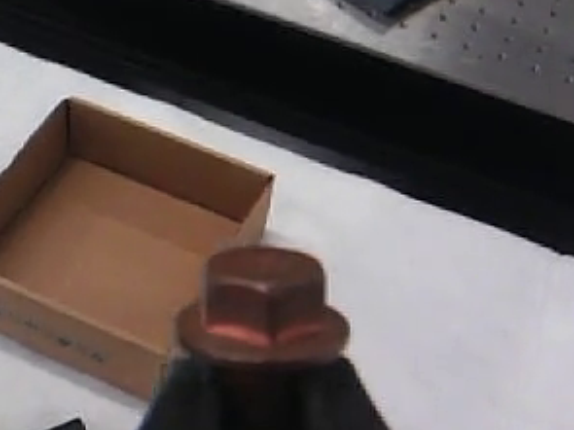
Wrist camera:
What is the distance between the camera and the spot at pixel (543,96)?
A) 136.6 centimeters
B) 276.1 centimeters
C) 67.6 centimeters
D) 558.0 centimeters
C)
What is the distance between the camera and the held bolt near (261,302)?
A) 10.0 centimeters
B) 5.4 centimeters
A)
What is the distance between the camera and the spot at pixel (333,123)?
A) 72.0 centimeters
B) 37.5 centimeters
A)
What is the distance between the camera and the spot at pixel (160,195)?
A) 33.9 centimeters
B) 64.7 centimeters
B)
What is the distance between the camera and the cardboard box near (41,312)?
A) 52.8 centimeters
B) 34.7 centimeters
A)
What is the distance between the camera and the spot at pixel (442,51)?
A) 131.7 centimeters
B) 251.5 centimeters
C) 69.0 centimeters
C)
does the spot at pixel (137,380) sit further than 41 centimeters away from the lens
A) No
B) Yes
B)
